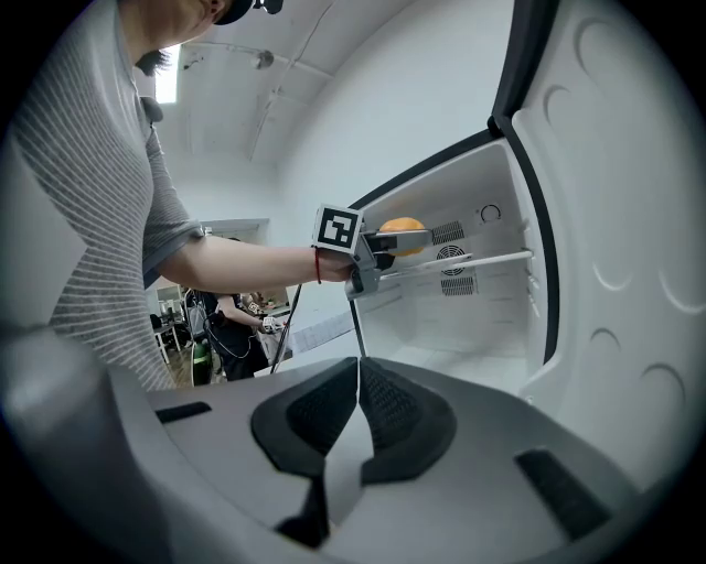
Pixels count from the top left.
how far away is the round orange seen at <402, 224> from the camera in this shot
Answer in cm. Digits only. 27.7
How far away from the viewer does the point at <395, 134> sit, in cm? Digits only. 82.3
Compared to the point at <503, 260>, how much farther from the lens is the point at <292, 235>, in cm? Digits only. 188.3
